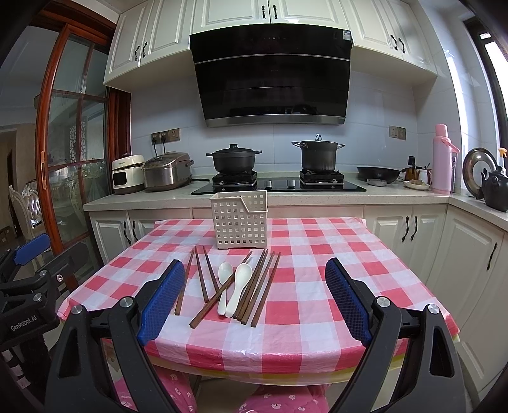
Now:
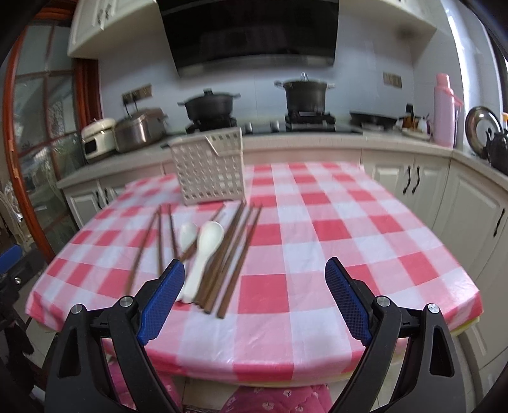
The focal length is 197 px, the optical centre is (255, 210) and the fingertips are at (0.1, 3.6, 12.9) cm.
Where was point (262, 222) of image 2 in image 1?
[280, 266]
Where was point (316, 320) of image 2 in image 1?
[317, 329]
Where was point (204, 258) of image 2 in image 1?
[240, 289]
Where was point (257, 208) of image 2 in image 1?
[276, 255]
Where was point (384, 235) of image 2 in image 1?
[371, 277]
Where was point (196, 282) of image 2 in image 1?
[235, 304]
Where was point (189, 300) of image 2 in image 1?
[230, 315]
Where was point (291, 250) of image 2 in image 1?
[301, 286]
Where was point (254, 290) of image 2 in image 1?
[275, 310]
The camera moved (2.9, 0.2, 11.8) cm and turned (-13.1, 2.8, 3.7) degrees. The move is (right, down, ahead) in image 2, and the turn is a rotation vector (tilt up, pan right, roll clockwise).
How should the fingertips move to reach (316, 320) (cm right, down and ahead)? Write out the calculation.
Same point in image 1: (317, 329)
Lens distortion: too large to triangulate
Estimated depth: about 17.4 cm
Right of the camera: about 6.3 cm
Down from the camera: about 11.4 cm
From the fingertips = (right, down, depth) - fingertips = (6.3, 11.4, 17.4) - (0.1, 3.6, 12.9) = (6.2, 7.8, 4.5) cm
Between the fingers? no
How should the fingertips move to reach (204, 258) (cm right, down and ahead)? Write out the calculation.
Same point in image 1: (240, 289)
Lens distortion: small
Without the rotation = (240, 289) rotated by (13.1, -2.8, -3.7) degrees = (235, 242)
Parallax in x = 235 - 204 = 31 px
Pixels from centre = 235 - 255 = -20 px
Depth = (focal length * move right - pixels from centre * move ahead) / parallax = (197 * 2.9 - (-20) * 11.8) / 31 = (571.3 - (-236)) / 31 = 807.3 / 31 = 26.0 cm
Right of the camera: about -7.0 cm
Down from the camera: about 6.7 cm
From the fingertips = (right, down, depth) - fingertips = (-7.0, 6.7, 26.0) - (0.1, 3.6, 12.9) = (-7.1, 3.1, 13.1) cm
Between the fingers? no
